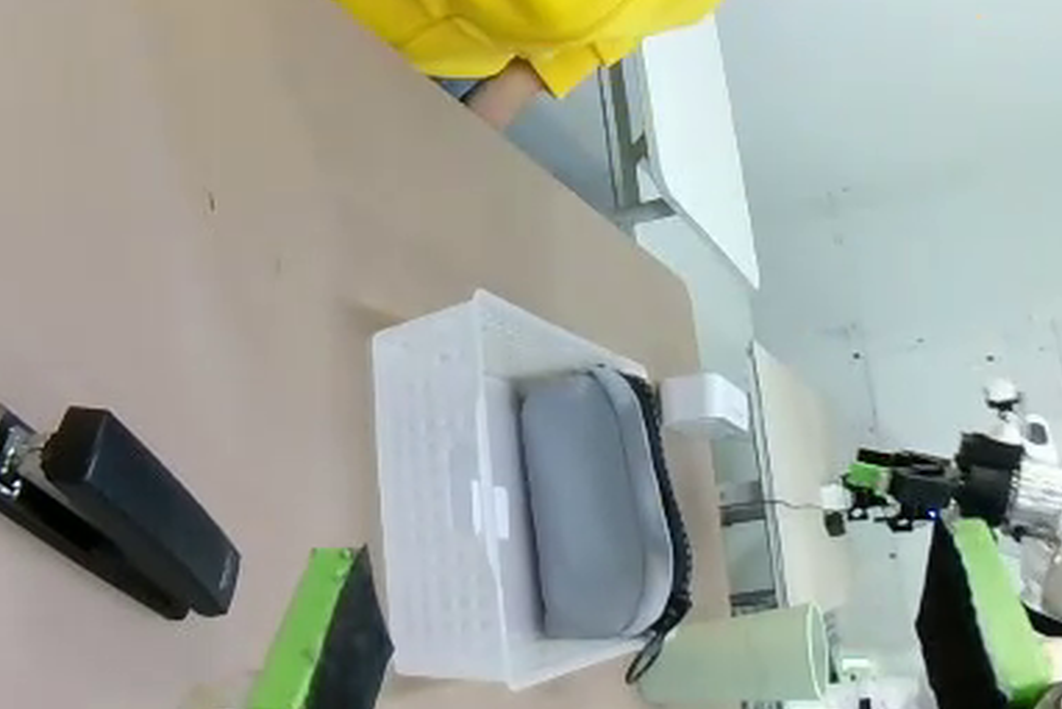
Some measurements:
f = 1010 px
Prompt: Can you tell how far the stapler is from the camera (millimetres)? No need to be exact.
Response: 299

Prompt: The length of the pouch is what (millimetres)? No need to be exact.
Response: 192

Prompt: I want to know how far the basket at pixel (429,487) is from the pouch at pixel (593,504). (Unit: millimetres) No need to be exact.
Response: 166

